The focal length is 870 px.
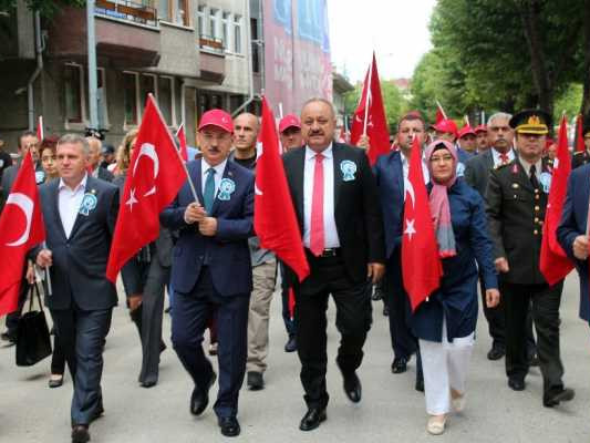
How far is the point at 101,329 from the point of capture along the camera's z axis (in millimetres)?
5879

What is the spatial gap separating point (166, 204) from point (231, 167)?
516mm

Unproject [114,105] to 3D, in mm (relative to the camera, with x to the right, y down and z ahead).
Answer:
(-5751, -3687, 27811)

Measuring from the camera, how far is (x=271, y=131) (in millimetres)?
5757

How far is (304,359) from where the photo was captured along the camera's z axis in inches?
235

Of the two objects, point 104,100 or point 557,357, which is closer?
point 557,357

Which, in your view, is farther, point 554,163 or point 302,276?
point 554,163

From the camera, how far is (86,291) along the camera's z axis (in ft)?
19.2

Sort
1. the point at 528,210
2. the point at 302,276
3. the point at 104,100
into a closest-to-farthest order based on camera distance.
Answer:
1. the point at 302,276
2. the point at 528,210
3. the point at 104,100

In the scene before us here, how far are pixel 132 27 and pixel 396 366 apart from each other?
20.2 metres

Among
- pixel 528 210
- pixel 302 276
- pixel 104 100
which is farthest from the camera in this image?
pixel 104 100

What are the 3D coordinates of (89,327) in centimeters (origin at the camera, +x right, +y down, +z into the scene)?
(-138, 71, 585)

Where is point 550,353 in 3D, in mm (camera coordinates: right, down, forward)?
(1852, 958, 6339)

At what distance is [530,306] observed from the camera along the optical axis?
25.1 feet

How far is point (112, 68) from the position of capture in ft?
89.7

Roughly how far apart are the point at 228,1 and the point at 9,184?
97.0 ft

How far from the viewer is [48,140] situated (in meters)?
8.14

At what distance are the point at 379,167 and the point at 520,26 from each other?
72.9ft

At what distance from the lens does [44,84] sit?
2451 cm

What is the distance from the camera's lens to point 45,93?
2454 cm

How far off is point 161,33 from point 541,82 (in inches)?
467

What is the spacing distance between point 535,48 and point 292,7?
23949mm
